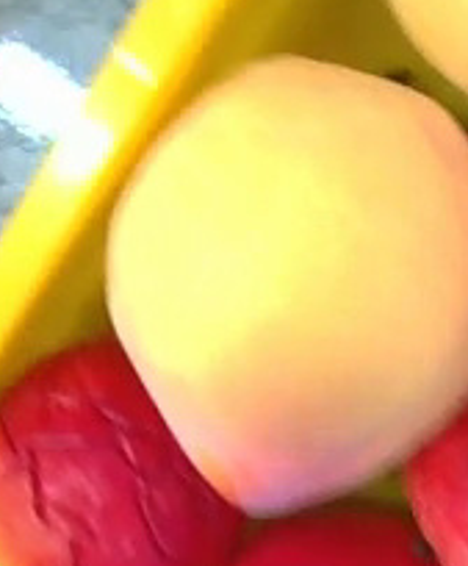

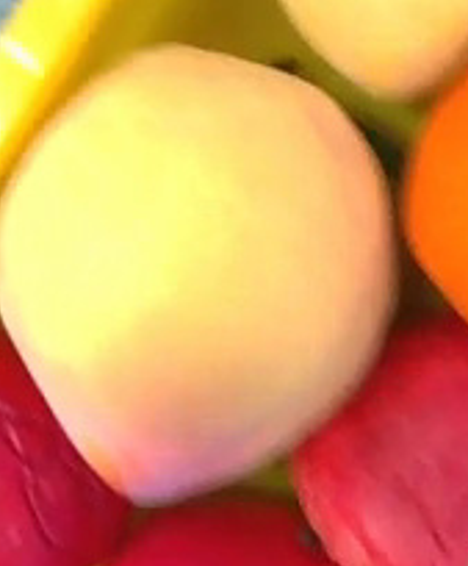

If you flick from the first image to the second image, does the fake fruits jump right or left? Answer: left
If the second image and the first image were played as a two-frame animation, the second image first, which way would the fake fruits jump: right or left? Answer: right
